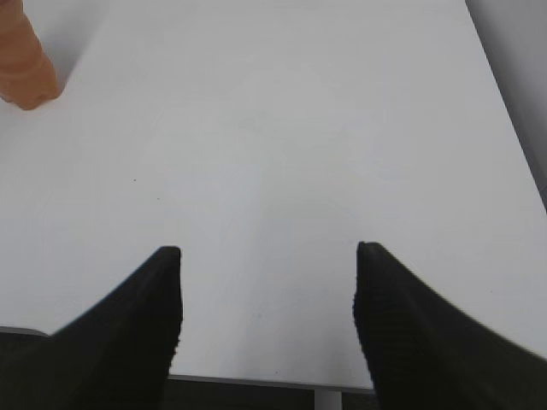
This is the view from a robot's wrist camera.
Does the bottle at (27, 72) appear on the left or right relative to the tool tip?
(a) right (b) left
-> b
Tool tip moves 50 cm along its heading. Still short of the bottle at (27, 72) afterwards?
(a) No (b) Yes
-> a
